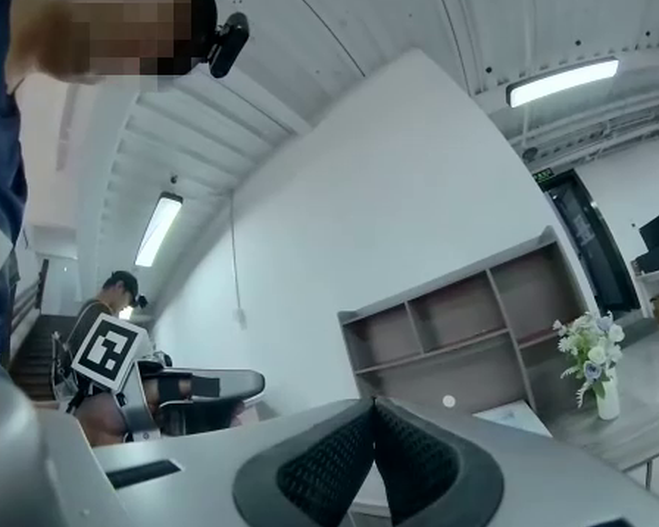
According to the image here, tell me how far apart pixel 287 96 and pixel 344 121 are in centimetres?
51.9

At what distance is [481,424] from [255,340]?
1629 mm

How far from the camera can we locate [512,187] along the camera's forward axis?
27.16 inches

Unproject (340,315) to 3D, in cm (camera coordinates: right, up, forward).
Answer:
(4.4, -22.3, 93.8)

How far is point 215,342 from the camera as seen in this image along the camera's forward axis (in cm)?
190.8

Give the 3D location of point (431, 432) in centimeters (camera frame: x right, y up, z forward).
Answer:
(3.4, -5.9, 5.9)

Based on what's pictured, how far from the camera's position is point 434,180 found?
0.916 metres

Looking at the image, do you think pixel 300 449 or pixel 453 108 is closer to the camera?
pixel 300 449

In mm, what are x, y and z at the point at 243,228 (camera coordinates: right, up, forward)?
(-723, 294, 1882)

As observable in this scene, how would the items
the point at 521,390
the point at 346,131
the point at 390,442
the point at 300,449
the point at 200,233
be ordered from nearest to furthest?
the point at 300,449, the point at 390,442, the point at 521,390, the point at 346,131, the point at 200,233

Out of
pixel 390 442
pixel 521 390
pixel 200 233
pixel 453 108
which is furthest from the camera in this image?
pixel 200 233

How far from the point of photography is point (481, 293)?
699 millimetres

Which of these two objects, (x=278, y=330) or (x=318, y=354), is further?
(x=278, y=330)

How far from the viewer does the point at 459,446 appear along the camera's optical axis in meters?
0.047

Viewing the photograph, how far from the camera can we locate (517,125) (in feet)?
5.492

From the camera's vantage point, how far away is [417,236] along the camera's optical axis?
0.915m

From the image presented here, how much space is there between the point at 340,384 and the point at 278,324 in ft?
1.833

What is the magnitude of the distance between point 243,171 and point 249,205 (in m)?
0.432

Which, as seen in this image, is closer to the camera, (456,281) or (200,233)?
(456,281)

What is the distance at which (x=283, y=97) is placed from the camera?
1.507m

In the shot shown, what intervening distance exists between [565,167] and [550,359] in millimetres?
3435

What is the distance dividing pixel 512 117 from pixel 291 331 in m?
2.798

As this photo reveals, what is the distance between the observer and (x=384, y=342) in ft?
2.982
